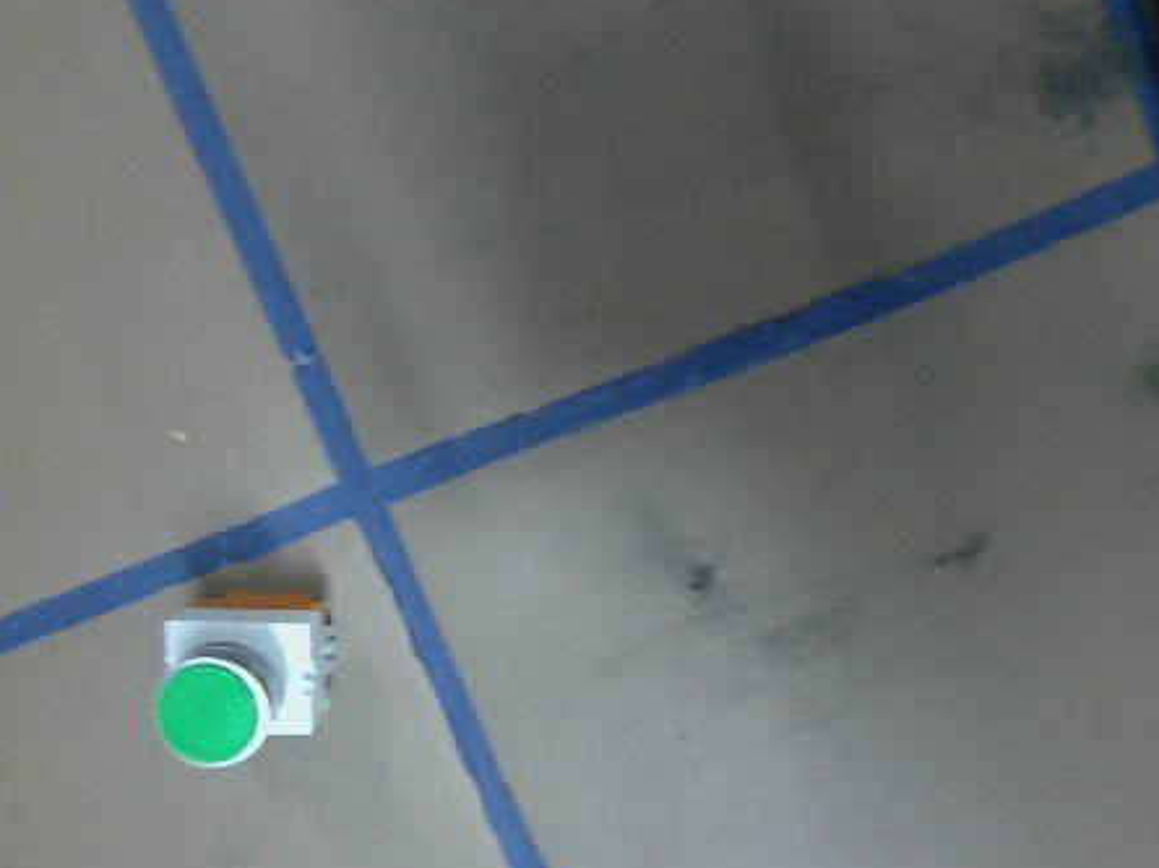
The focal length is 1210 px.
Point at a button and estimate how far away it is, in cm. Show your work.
Position in the image: (227, 692)
Edges: (158, 702), (267, 726)
Size in the image = √((267 − 158)² + (726 − 702)²) = 112 px
Real size ≈ 2.8 cm
Depth = focal length × real size ÷ size in the image = 1210 × 2.8 ÷ 112 = 30.2 cm
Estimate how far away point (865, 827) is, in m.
0.355
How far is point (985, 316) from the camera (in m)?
0.335
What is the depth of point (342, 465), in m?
0.340
